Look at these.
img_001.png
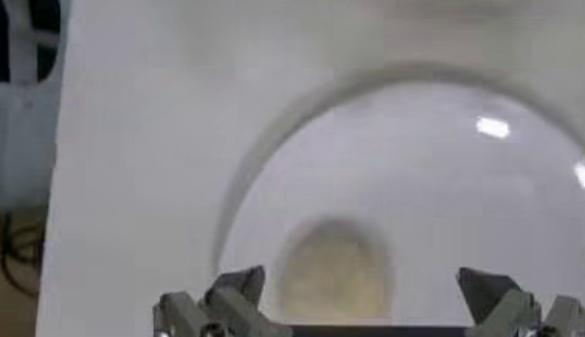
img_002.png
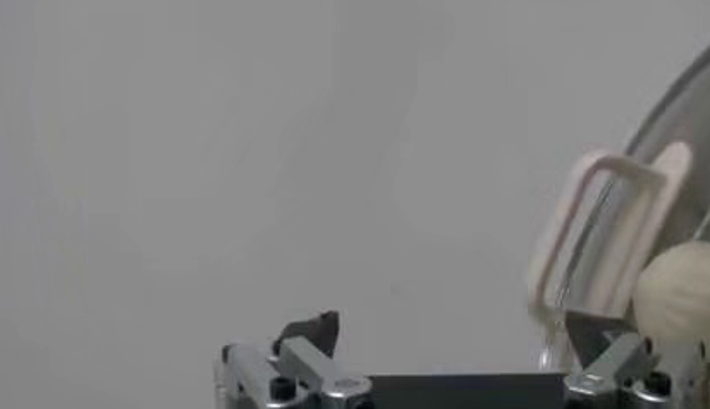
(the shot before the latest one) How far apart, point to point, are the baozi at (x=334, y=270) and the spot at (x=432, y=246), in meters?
0.076
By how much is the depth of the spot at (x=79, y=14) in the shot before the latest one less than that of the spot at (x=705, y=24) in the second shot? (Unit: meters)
0.156
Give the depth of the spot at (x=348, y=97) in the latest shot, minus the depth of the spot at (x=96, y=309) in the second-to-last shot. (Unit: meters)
0.216
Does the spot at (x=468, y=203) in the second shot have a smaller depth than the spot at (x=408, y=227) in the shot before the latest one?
No.
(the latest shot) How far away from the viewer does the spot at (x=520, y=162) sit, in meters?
0.583
